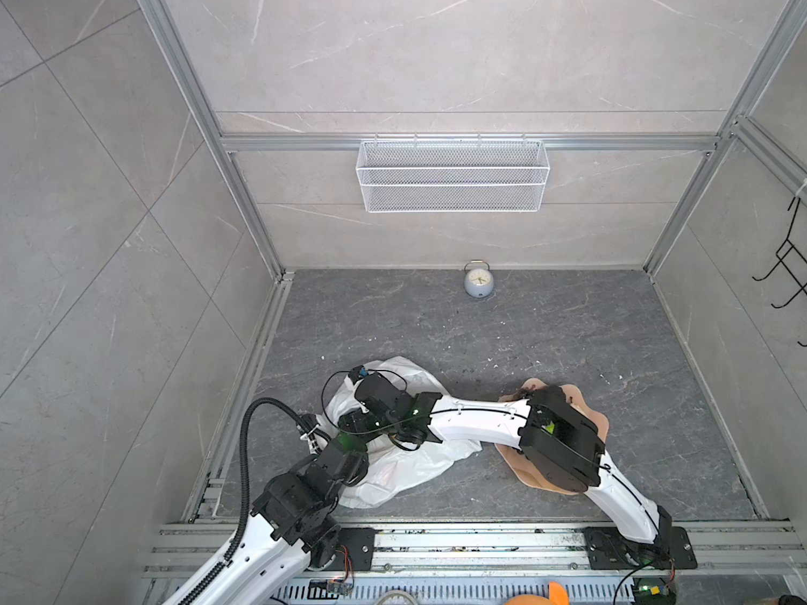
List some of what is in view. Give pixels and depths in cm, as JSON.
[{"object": "aluminium base rail", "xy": [379, 564], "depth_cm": 74.1}]
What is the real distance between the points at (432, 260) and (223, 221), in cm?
58.0
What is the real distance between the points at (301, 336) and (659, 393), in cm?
93.9
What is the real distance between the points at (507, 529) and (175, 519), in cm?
69.5
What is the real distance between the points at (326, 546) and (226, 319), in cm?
61.8
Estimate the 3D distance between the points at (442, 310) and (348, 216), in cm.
38.0
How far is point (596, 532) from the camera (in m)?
0.767
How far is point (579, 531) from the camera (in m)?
0.780
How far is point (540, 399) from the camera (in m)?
0.556
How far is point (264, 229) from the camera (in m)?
1.143
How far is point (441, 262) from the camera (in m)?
1.244
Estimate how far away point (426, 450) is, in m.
0.775
